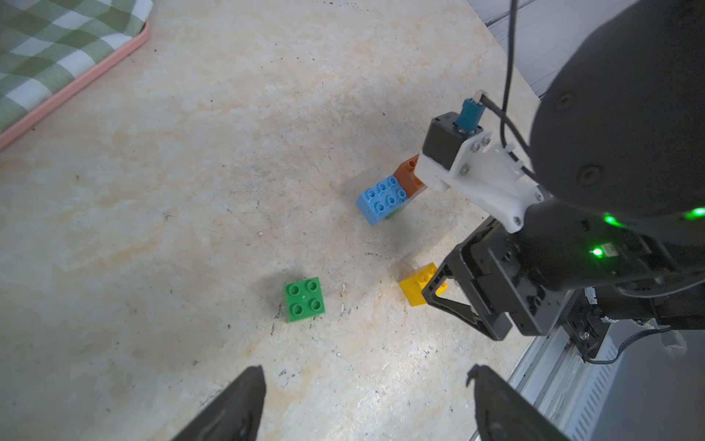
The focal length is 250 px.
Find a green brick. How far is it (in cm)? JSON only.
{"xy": [302, 293], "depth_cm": 21.8}
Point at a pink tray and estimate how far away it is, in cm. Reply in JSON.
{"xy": [99, 69], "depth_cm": 24.2}
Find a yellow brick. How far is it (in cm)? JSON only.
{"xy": [412, 285], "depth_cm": 27.4}
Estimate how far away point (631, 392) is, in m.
0.383
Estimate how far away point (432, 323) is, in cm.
29.6
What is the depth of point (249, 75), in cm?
31.4
